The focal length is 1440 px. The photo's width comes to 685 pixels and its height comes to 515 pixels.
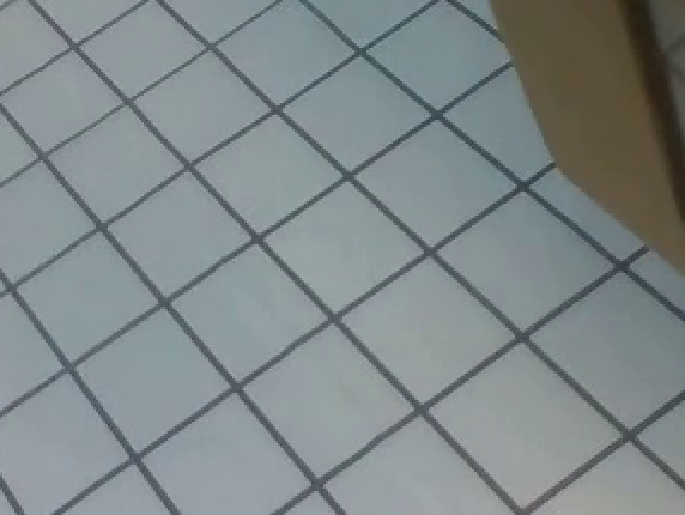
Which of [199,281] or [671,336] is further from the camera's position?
[199,281]

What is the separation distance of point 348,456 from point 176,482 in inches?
2.21

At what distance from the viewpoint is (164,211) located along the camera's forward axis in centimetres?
53.3

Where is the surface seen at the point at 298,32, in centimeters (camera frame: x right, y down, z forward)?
(-1.8, -9.0, 57.8)

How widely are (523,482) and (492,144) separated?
138 mm

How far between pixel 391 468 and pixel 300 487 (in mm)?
29

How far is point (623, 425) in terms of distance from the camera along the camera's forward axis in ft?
1.42

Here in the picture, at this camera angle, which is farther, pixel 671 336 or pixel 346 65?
pixel 346 65

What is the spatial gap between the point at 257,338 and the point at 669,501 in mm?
146

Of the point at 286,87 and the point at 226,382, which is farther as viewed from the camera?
the point at 286,87

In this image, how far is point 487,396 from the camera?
450 millimetres

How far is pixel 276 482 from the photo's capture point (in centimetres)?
44.7

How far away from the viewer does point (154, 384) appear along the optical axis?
48.2 cm

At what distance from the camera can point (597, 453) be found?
429 mm

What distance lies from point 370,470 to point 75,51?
0.25 metres

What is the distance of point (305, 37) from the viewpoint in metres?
0.57

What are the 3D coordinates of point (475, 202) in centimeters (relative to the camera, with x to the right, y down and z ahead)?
(4.5, -1.9, 50.0)

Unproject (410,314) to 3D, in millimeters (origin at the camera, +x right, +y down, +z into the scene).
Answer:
(22, 19, 476)

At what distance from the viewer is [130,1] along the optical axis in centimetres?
61.7

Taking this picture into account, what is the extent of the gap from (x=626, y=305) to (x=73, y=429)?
0.18m

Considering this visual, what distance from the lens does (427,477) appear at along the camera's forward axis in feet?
1.43
